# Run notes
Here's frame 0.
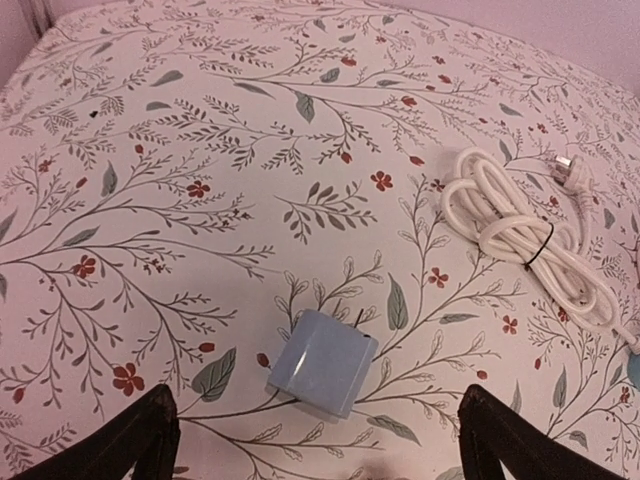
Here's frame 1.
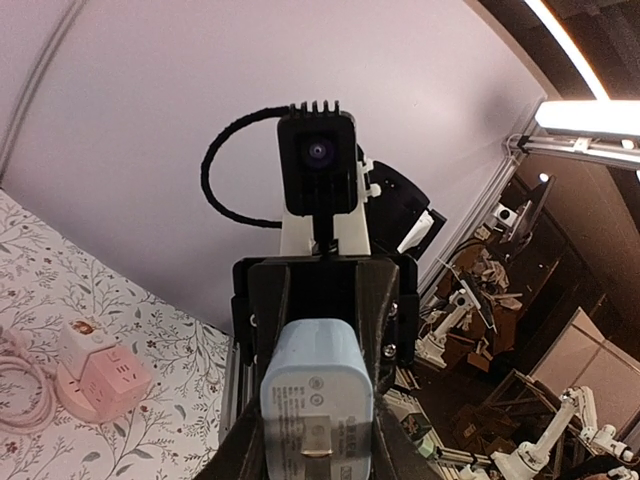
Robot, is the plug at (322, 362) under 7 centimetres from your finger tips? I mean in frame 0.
Yes.
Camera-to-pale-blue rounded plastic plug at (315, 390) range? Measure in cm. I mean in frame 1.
Approximately 7 centimetres.
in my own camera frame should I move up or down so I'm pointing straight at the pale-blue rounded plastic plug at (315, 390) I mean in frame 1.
Should be up.
